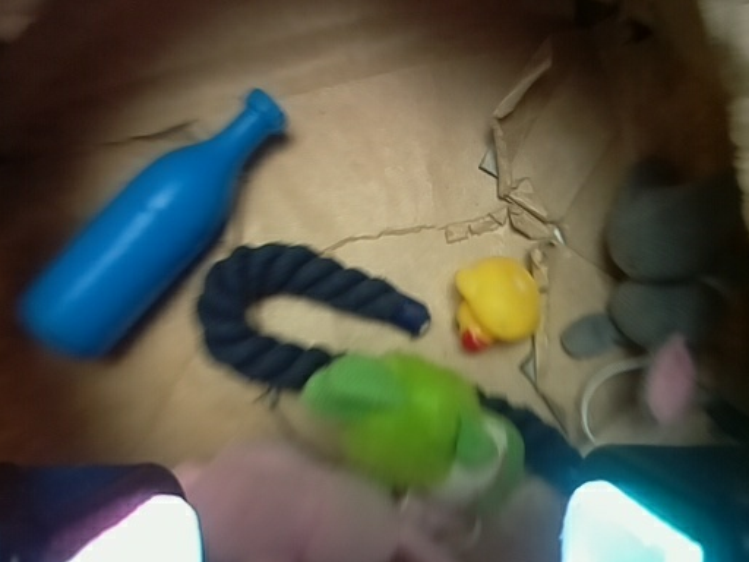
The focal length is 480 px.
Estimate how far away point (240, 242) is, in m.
0.193
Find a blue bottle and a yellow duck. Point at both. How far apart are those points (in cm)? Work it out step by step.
Blue bottle: pixel (136, 242), depth: about 16.7 cm
Yellow duck: pixel (498, 300), depth: about 17.1 cm
Difference across the image: about 12.9 cm
Depth difference = 17.1 - 16.7 = 0.4 cm
Distance = sqrt(difference across the image^2 + depth difference^2) = sqrt(12.9^2 + 0.4^2) = 12.9 cm
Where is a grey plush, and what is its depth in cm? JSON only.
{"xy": [670, 258], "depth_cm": 15.3}
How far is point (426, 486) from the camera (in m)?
0.152
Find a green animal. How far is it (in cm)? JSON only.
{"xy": [405, 420], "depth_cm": 14.3}
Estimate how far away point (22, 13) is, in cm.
12.4
